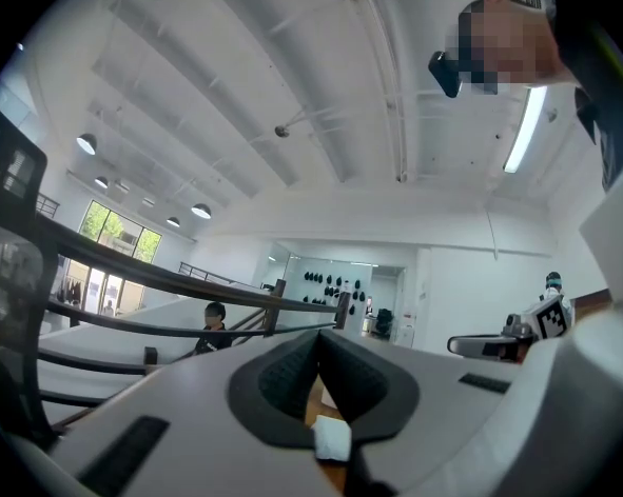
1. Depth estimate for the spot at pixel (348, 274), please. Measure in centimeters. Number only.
440.4
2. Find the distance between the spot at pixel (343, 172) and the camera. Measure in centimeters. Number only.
313.2
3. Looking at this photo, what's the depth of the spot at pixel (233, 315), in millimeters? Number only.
2281
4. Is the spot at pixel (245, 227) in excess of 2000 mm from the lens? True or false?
true
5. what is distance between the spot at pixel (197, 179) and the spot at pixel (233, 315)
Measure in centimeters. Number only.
411.6
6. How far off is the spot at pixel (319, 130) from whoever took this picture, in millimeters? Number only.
2263
